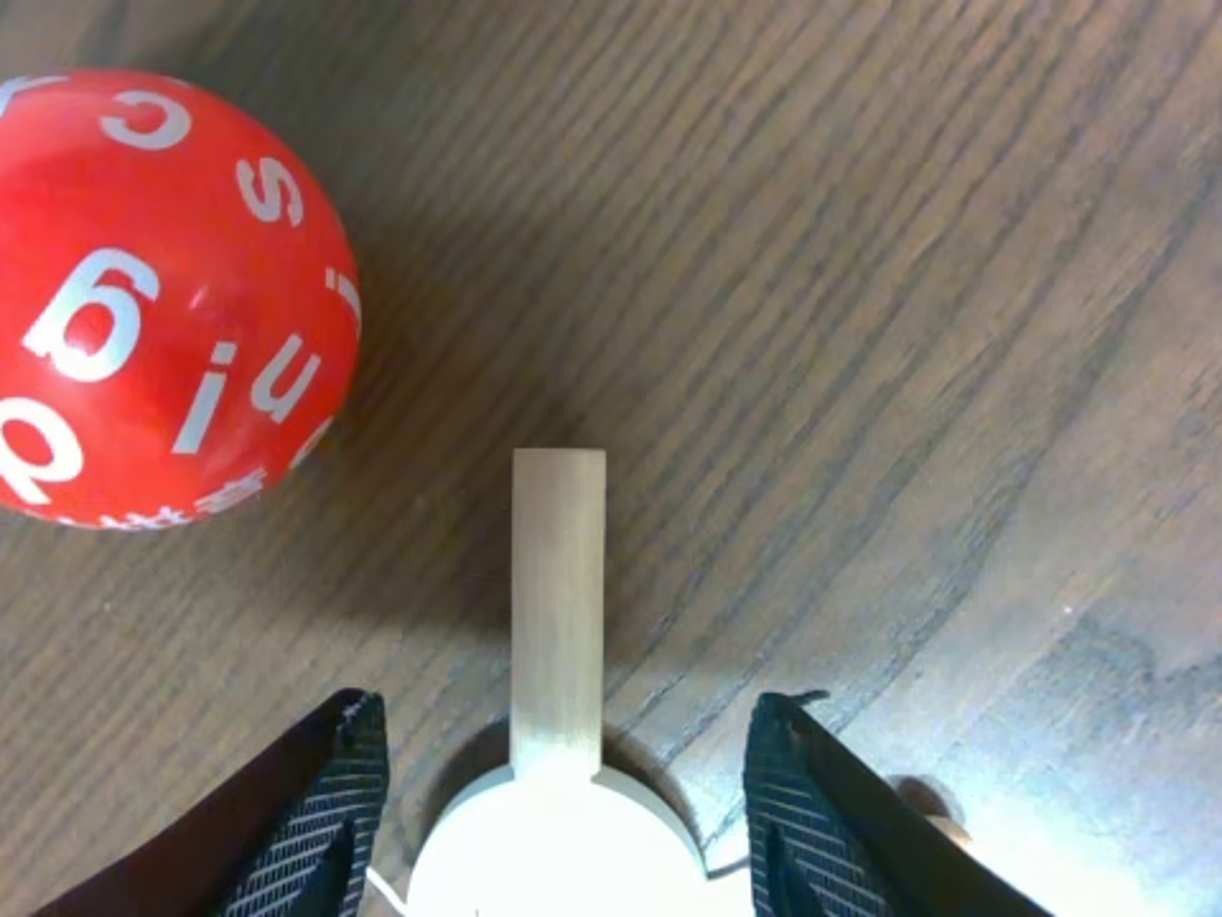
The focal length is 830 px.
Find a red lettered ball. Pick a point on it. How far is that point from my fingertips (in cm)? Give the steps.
Where the fingertips would meet: at (555, 758), depth ≈ 9.5 cm
Red lettered ball: at (110, 306), depth ≈ 9.2 cm
Forward = object depth − fingertip depth = 9.2 − 9.5 = -0.3 cm
Right of the fingertips ≈ -5.0 cm
Down from the fingertips ≈ -5.1 cm
Straight-line distance = √(forward² + right² + down²) = √((-0.3)² + (-5.0)² + (-5.1)²) = 7.1 cm
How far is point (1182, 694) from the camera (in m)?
0.13
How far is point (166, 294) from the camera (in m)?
0.09
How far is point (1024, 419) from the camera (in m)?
0.13
